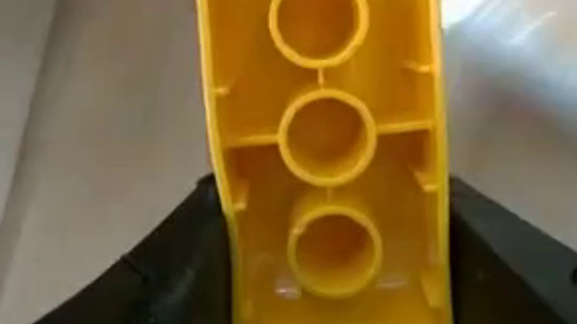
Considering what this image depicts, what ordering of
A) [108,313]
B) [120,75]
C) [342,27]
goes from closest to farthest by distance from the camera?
1. [108,313]
2. [342,27]
3. [120,75]

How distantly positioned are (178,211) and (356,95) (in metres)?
0.030

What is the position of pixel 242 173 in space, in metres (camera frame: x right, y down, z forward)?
(-0.006, 0.001, 0.090)

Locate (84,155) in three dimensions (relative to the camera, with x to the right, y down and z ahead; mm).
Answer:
(-48, -2, 151)

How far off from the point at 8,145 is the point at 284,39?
92 millimetres

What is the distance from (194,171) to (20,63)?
1.87 inches

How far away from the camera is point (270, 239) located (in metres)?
0.091

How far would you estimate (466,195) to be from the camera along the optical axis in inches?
3.96

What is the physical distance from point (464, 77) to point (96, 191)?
0.293ft

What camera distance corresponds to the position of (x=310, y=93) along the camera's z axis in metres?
0.083

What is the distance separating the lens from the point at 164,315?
0.065 meters

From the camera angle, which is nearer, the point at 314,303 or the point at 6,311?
the point at 314,303

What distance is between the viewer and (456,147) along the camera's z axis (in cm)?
15.1

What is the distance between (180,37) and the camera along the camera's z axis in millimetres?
146

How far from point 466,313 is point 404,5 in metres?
0.041

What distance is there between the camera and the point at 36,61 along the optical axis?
0.482 feet

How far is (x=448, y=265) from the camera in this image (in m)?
0.090

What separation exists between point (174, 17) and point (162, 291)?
90mm

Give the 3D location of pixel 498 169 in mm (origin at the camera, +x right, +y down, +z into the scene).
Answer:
(48, 1, 151)

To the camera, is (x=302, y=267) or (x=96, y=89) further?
(x=96, y=89)

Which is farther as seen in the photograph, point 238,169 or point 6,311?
point 6,311

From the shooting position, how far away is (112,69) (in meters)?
0.148

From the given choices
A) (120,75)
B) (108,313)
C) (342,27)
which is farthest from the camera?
(120,75)
